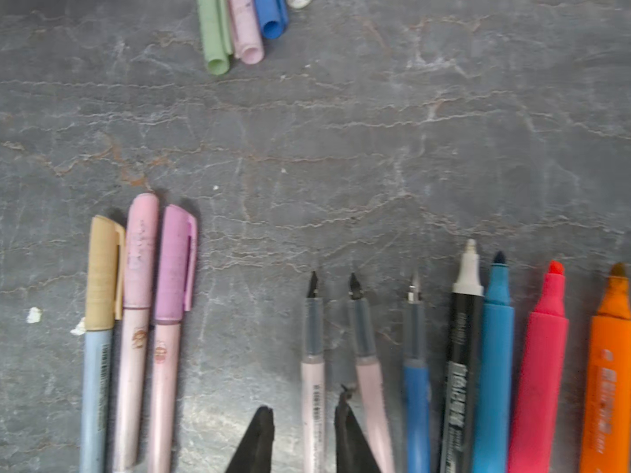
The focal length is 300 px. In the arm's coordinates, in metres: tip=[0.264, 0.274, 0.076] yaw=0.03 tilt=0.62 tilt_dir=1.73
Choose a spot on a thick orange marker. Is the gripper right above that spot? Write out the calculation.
Thick orange marker: at (607, 412)
Going straight down, the gripper lands at: (309, 383)
Gap right in the picture ≈ 0.137 m
Gap up in the picture ≈ -0.009 m
Picture right, in the arm's axes = (cos(yaw), sin(yaw)) = (cos(0.03), sin(0.03)) = (1.000, 0.030)
Picture up, in the arm's axes = (-sin(yaw), cos(yaw)) = (-0.030, 1.000)
Move = gap right × picture right + gap up × picture up = 0.137 × (1.000, 0.030) + (-0.009) × (-0.030, 1.000) = (0.137, -0.005) m
New position = tip + move = (0.264, 0.274) + (0.137, -0.005) = (0.401, 0.269) m
Length of the move = √(0.137² + (-0.005)²) = 0.137 m
Lined up (within 0.02 m)? 0.137 ≥ 0.02, so no
